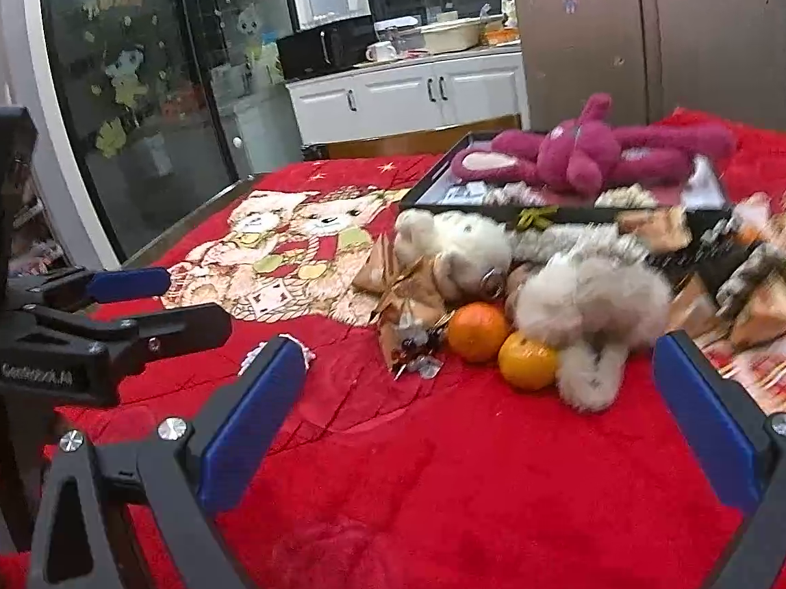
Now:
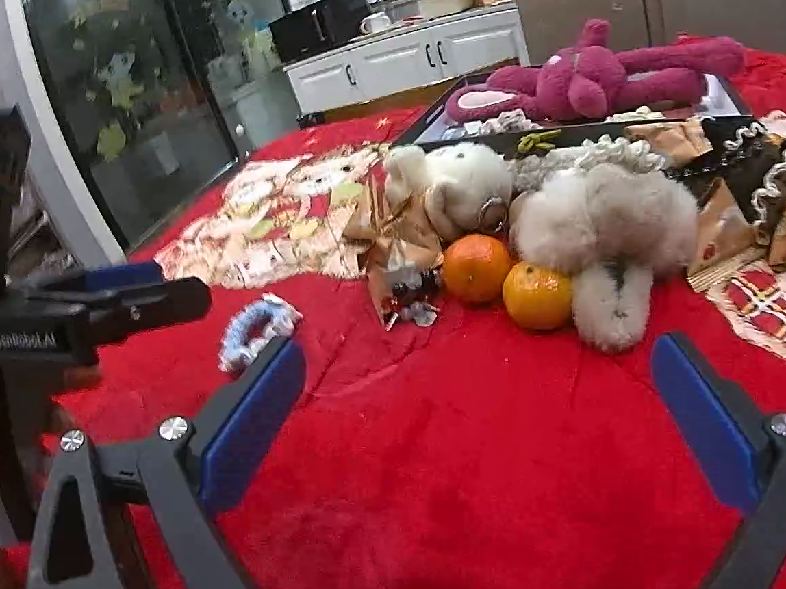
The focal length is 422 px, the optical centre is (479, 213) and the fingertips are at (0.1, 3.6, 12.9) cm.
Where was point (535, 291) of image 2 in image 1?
[527, 359]
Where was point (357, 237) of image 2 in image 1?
[366, 287]
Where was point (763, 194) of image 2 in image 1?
[728, 289]
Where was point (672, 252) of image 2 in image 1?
[645, 333]
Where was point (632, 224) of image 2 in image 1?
[614, 310]
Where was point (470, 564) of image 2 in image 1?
[469, 577]
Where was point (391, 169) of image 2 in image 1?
[402, 230]
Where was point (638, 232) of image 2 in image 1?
[618, 317]
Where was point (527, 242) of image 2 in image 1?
[523, 317]
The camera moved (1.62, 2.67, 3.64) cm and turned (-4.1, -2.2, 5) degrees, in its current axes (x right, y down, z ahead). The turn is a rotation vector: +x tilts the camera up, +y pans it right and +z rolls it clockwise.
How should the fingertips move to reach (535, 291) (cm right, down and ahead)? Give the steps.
In image 1: (527, 359)
Lens distortion: too large to triangulate
Depth by eye ≈ 20.0 cm
Right of the camera = (x − centre x) × depth ÷ focal length = (535 − 479) × 20.0 ÷ 422 = 2.7 cm
Down from the camera = (y − centre y) × depth ÷ focal length = (291 − 213) × 20.0 ÷ 422 = 3.7 cm
Offset = (right, down, depth) − fingertips = (2.7, 3.7, 20.0) − (0.1, 3.6, 12.9) = (2.6, 0.1, 7.1) cm
Would the fingertips close on that exact spot? no
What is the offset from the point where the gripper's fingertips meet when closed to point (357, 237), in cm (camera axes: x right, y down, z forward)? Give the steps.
In image 1: (366, 287)
Lens distortion: small
Without the rotation = (366, 287) rotated by (4.1, 2.2, -5) degrees = (390, 264)
Disparity in x = 390 − 357 = 33 px
Pixels from centre = 390 − 479 = -89 px
Depth = (focal length × move right − pixels from centre × move ahead) ÷ disparity = (422 × 1.62 − (-89) × 3.64) ÷ 33 = (683.64 − (-323.96)) ÷ 33 = 1007.6 ÷ 33 = 30.5 cm
Right of the camera ≈ -9.1 cm
Down from the camera ≈ 1.8 cm
Offset = (right, down, depth) − fingertips = (-9.1, 1.8, 30.5) − (0.1, 3.6, 12.9) = (-9.2, -1.8, 17.6) cm
Would the fingertips close on that exact spot? no
